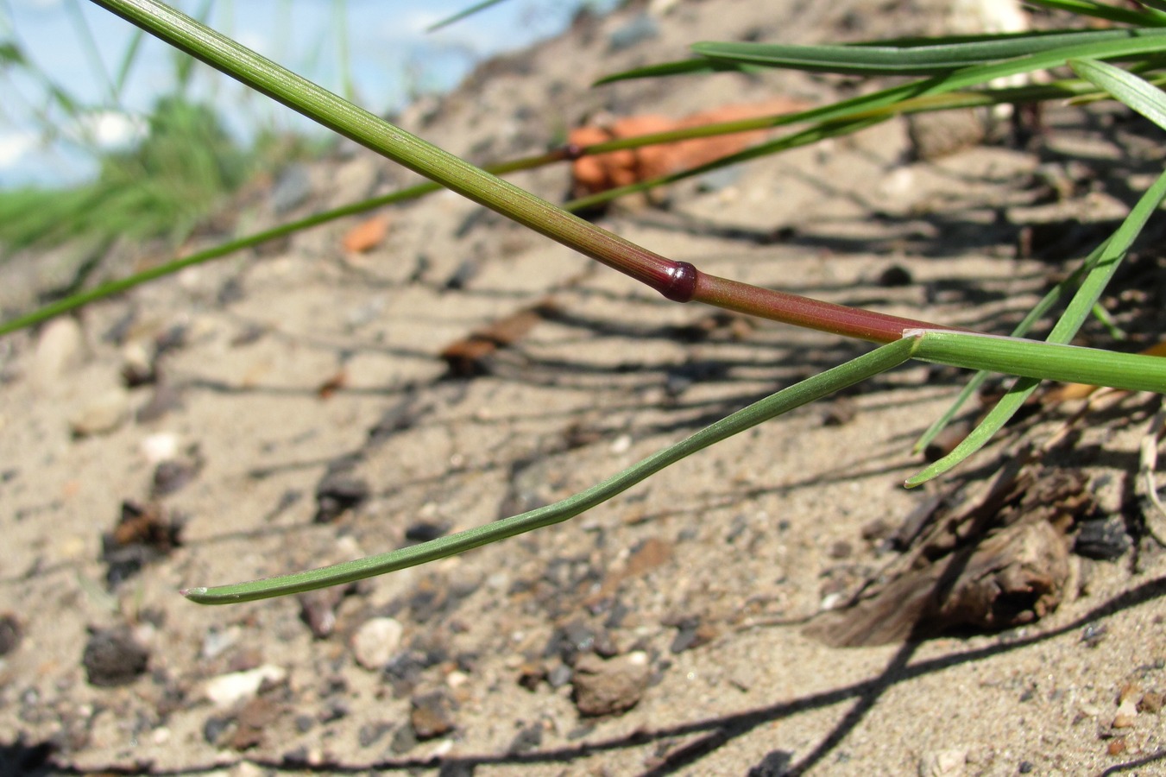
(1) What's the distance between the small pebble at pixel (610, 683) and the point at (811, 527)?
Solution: 4.2 centimeters.
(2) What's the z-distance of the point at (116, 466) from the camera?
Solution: 32.3 centimeters.
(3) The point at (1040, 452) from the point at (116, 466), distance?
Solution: 20.1 centimeters.
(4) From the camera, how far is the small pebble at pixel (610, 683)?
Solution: 21.9 centimeters.
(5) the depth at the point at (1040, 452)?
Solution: 21.8 centimeters.
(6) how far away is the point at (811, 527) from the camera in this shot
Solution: 23.5 centimeters.
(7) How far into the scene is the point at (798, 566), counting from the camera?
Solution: 22.9 centimeters.
